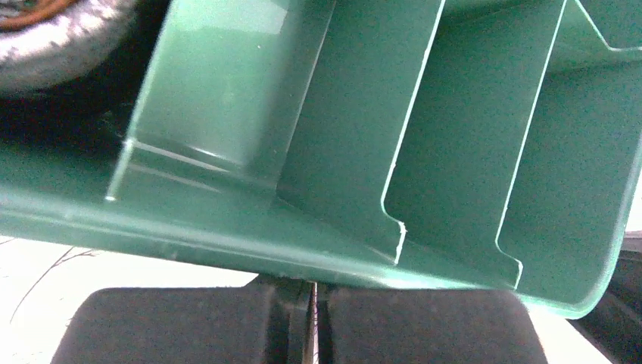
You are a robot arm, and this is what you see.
The rigid green plastic tray at (369, 148) sits 0.063 m from the gripper's fingertips.
